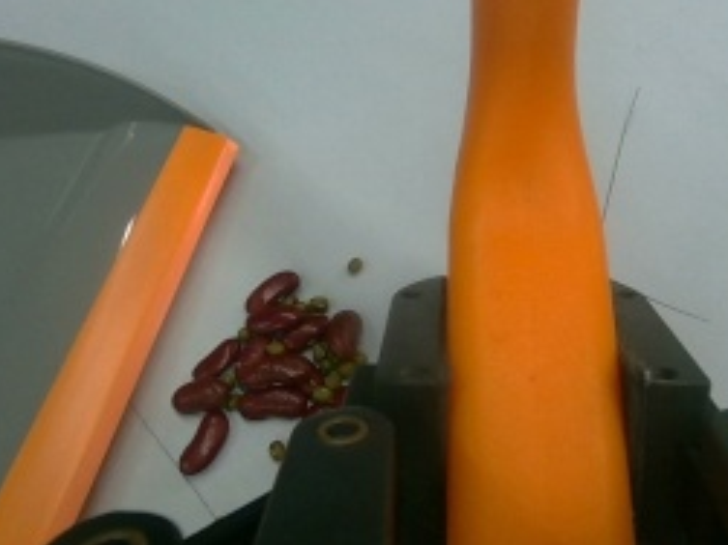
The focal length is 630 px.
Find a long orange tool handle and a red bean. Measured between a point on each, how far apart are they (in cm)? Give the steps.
Long orange tool handle: at (540, 520), depth: about 7.2 cm
Red bean: at (198, 453), depth: about 15.7 cm
Difference in the image plane: about 7.6 cm
Depth difference = 15.7 - 7.2 = 8.5 cm
Total distance = sqrt(difference in the image plane^2 + depth difference^2) = sqrt(7.6^2 + 8.5^2) = 11.4 cm
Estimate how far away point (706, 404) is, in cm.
7.6
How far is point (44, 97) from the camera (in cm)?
20.0
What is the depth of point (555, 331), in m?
0.086
